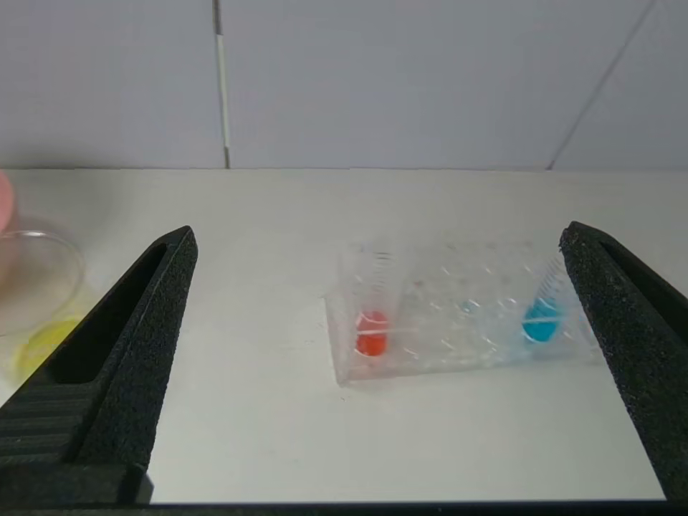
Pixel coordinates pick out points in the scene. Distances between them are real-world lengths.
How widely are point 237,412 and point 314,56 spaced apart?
0.317 meters

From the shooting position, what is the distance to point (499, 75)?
47.0cm

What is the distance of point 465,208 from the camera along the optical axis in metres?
0.531

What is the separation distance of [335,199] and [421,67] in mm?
161

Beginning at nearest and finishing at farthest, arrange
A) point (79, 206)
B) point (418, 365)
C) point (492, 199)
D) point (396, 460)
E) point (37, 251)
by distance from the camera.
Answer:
1. point (37, 251)
2. point (396, 460)
3. point (418, 365)
4. point (79, 206)
5. point (492, 199)

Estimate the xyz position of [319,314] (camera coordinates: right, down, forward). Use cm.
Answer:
(-2.2, 5.1, 42.3)

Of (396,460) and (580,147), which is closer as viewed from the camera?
(396,460)

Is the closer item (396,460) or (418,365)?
(396,460)

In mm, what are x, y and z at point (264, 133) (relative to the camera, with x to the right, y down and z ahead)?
(-84, -130, 484)

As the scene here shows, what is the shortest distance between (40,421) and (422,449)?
13.26 inches

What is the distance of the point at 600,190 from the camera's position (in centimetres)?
58.5

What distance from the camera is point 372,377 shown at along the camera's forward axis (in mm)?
391

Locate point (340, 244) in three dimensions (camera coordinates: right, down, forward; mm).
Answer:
(-3, -14, 475)

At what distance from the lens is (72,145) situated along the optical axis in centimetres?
45.8

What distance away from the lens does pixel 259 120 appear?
470mm

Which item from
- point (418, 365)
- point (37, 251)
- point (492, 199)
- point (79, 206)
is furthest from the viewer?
point (492, 199)

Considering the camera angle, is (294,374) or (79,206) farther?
(79,206)

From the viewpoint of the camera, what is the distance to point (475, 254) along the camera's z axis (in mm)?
488

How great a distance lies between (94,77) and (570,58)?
459mm

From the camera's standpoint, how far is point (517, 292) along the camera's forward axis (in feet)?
1.524

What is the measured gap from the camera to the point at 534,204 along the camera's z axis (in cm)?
55.2

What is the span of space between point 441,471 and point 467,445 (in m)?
0.032

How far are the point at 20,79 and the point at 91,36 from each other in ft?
0.263
